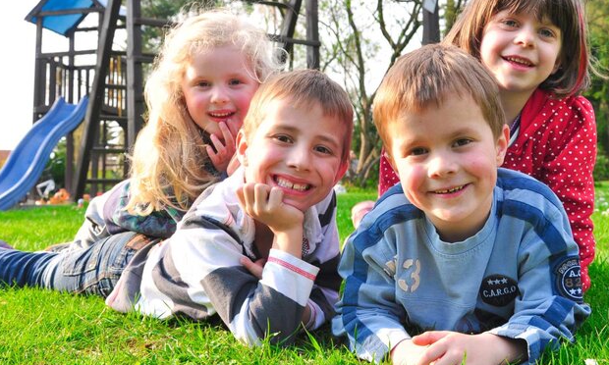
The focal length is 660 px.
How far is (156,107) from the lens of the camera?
2.81 metres

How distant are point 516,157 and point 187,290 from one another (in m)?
1.29

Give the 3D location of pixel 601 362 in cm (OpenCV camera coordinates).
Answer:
(72, 43, 160)

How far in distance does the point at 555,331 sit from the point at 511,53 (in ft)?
3.73

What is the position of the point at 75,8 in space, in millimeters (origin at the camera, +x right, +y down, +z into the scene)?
(-4384, -3333, 12585)

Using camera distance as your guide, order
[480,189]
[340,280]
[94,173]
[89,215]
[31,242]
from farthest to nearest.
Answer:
[94,173]
[31,242]
[89,215]
[340,280]
[480,189]

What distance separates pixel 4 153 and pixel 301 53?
831 cm

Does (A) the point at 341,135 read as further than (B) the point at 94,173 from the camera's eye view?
No

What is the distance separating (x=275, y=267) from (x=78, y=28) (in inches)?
485

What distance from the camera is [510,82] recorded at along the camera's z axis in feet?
8.06

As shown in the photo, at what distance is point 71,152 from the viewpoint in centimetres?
1338

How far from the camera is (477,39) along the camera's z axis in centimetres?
263

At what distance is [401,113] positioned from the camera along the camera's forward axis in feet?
5.58

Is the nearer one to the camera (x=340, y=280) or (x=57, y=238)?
(x=340, y=280)

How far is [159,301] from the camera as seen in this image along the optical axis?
7.44ft

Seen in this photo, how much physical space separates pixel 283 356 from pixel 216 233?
0.45 metres

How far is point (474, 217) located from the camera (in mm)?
1758

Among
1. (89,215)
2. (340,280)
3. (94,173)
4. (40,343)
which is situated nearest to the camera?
(40,343)

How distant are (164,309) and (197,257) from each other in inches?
12.4

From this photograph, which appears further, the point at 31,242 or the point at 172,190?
the point at 31,242

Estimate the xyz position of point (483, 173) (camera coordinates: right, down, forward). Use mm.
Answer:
(450, -23, 1656)

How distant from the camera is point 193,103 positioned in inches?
107

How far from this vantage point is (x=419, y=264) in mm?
1855
